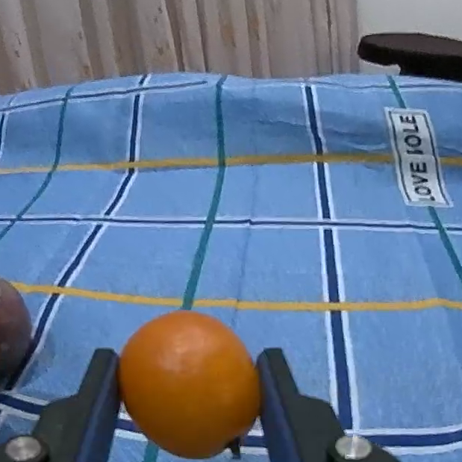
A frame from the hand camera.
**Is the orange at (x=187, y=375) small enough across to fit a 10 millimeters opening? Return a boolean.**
false

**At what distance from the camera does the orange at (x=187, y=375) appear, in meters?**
0.104 meters

